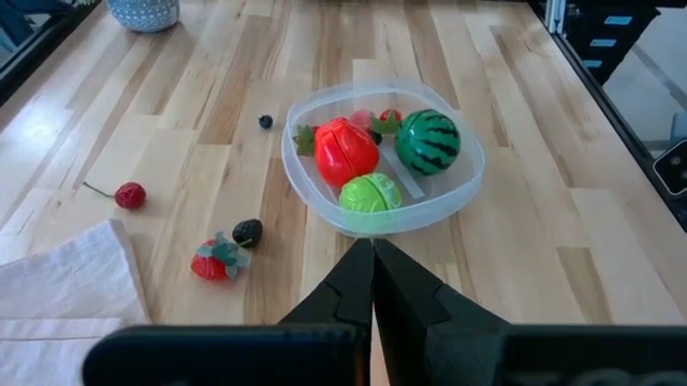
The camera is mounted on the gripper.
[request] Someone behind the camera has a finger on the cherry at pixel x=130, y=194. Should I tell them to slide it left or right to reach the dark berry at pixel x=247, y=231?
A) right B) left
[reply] A
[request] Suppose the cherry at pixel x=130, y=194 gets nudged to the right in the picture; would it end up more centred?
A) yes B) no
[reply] A
